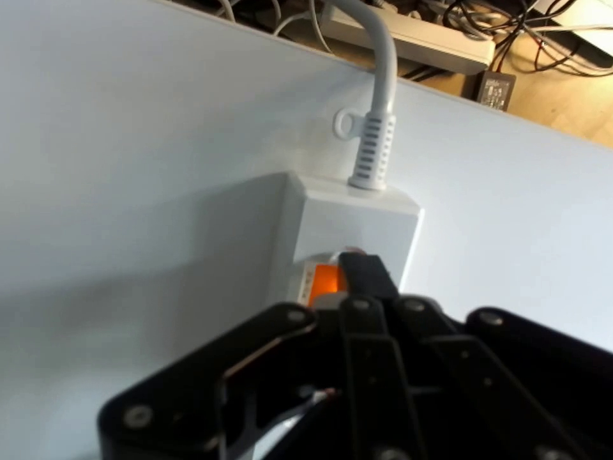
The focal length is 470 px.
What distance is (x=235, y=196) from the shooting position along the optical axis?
203 mm

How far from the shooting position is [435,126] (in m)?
0.205

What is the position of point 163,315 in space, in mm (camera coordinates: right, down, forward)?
(-68, 41, 218)

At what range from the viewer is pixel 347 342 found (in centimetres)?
10.3

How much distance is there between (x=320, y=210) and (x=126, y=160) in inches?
3.45

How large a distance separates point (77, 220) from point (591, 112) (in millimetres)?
1090

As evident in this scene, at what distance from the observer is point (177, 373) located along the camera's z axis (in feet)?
0.314

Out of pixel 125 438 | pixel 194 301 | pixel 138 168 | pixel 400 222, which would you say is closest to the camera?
pixel 125 438

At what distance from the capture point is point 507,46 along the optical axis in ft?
3.025

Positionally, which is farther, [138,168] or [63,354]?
[63,354]

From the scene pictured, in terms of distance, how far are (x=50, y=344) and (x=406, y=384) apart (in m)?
0.190

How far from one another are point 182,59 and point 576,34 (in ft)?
3.238

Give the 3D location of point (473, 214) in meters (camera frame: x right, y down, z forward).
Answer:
(0.076, -0.007, 0.221)

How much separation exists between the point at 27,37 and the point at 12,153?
0.151 feet

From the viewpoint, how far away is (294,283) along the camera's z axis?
0.570 ft

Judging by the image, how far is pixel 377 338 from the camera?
105mm

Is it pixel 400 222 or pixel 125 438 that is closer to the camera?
pixel 125 438

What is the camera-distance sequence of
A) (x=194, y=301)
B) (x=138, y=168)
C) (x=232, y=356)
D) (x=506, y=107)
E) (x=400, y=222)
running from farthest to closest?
(x=506, y=107)
(x=194, y=301)
(x=138, y=168)
(x=400, y=222)
(x=232, y=356)

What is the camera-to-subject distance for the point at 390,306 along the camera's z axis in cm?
13.1

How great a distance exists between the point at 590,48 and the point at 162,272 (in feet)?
3.427

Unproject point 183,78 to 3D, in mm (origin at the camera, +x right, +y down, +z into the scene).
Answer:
(-49, -60, 184)

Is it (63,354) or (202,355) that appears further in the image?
(63,354)

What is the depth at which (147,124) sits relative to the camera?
0.188 metres
